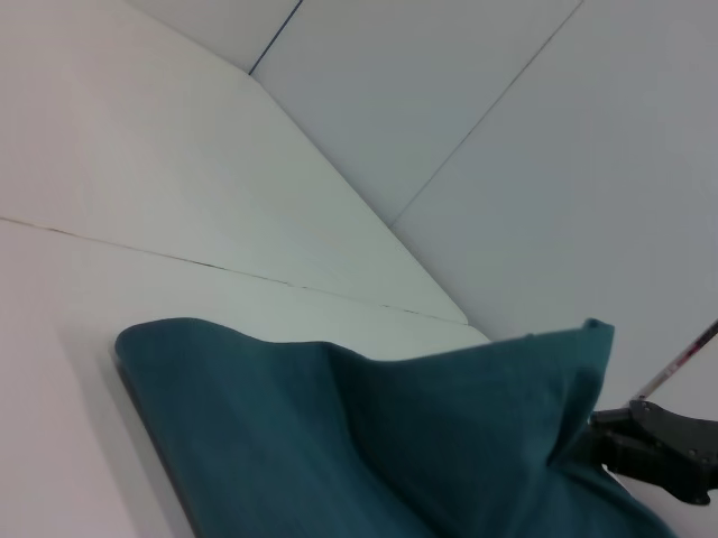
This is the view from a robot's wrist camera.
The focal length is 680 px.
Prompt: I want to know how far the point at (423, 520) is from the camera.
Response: 0.366 meters

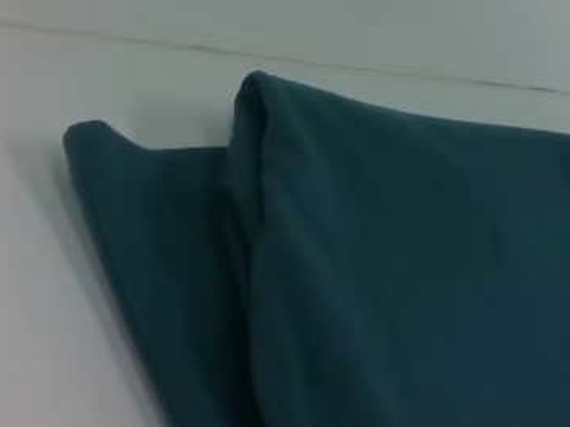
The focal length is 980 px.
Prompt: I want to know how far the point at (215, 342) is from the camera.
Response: 0.260 meters

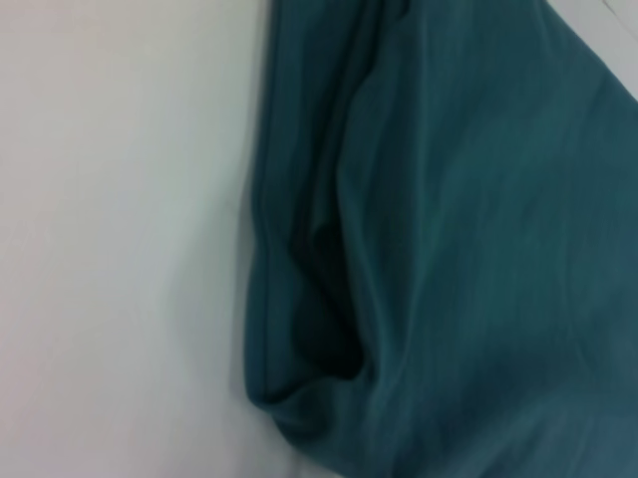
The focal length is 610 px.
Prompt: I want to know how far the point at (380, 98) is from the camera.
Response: 0.218 meters

